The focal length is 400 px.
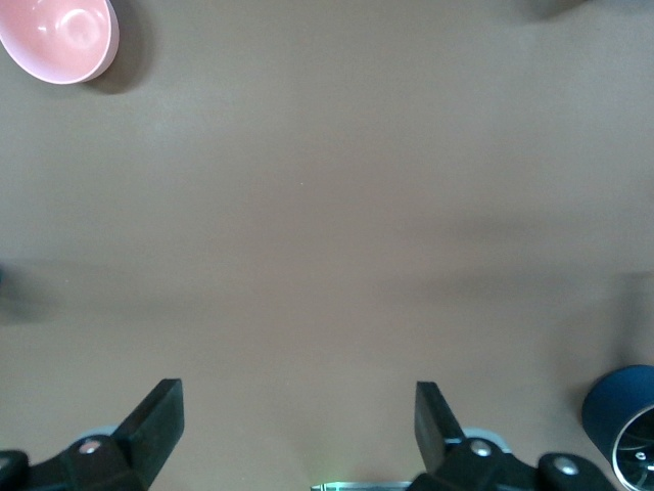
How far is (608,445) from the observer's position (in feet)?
1.806

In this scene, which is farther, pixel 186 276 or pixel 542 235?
pixel 186 276

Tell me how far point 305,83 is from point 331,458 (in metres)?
0.587

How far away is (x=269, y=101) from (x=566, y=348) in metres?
0.557

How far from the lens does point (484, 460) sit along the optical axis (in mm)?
99

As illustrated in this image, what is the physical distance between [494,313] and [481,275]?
63mm

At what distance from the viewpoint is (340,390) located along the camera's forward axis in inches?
24.55

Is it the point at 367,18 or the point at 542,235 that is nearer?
the point at 367,18

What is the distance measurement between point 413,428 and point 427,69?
536mm

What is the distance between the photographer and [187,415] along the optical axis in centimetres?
65.0

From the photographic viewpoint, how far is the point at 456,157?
52.1 cm

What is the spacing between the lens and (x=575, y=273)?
1.828 ft

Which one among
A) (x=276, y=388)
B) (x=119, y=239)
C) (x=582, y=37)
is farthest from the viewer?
(x=276, y=388)

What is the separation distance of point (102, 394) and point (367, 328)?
44.9cm

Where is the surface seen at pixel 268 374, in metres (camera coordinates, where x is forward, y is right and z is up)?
(0.621, -0.096, -0.201)

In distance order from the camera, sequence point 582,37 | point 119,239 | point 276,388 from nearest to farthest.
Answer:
point 582,37
point 119,239
point 276,388

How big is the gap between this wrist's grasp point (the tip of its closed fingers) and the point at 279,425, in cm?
54.0

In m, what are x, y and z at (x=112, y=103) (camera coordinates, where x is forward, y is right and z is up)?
(0.521, -0.288, 0.190)

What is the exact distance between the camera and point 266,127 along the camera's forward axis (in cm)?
52.1

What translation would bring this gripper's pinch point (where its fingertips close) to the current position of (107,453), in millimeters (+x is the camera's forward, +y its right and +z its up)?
(-61, -47, 6)

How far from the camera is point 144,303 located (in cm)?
59.7

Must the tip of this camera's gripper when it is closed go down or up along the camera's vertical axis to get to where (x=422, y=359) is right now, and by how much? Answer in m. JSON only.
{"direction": "down", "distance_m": 0.112}

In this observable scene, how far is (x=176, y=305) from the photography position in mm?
596

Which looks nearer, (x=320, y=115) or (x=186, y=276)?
(x=320, y=115)

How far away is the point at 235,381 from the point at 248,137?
14.77 inches

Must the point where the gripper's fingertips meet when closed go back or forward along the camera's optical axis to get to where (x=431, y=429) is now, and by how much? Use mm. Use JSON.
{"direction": "back", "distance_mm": 40}

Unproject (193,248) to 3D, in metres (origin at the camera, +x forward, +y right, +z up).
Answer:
(0.570, -0.196, -0.001)
